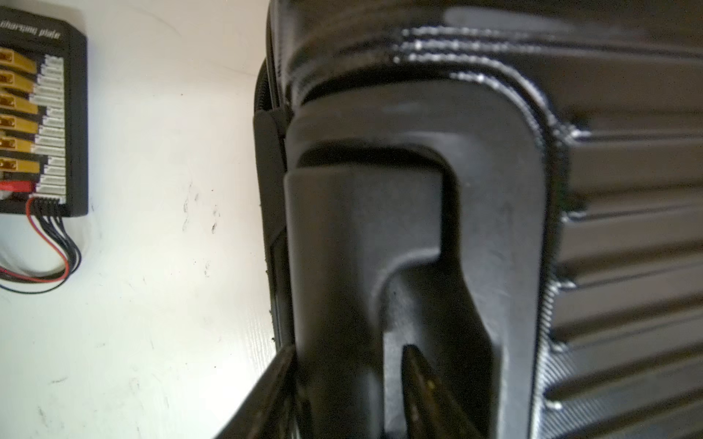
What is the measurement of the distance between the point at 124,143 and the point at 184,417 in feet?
0.845

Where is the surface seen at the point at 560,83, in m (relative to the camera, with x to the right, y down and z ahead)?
(0.060, -0.036, 0.069)

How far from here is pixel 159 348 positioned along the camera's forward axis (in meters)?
0.238

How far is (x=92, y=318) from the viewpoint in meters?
0.220

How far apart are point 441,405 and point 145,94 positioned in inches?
11.39

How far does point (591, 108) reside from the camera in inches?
2.88

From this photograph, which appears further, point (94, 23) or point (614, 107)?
point (94, 23)

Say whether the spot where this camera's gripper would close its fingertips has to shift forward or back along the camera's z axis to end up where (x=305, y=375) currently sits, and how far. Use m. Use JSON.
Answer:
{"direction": "back", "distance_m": 0.021}

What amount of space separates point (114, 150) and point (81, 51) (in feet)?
0.237

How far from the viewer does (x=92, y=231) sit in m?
0.213

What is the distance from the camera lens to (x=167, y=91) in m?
0.216

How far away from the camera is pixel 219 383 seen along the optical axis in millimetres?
257

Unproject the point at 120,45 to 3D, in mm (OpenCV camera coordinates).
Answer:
(-191, -134, 204)

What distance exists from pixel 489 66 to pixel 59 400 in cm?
39.1

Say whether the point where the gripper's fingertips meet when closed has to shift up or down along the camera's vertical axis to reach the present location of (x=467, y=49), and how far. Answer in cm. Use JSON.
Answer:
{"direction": "up", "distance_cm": 9.1}

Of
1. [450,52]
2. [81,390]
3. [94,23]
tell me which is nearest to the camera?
[450,52]

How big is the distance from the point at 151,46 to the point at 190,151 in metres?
0.085

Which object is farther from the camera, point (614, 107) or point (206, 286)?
point (206, 286)

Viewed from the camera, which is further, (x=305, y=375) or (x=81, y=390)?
(x=81, y=390)

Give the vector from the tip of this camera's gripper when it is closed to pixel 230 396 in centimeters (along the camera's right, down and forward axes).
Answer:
(-12.8, 12.8, 16.6)

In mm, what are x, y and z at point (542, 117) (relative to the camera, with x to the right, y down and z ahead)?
(54, -27, 69)

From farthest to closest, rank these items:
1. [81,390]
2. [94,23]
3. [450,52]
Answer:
[81,390] > [94,23] > [450,52]

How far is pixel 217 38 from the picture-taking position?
22.1 centimetres

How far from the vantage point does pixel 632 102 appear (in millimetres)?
79

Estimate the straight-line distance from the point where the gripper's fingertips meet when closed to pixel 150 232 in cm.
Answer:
22.7

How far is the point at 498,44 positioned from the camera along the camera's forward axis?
0.211 feet

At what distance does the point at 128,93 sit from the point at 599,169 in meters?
0.310
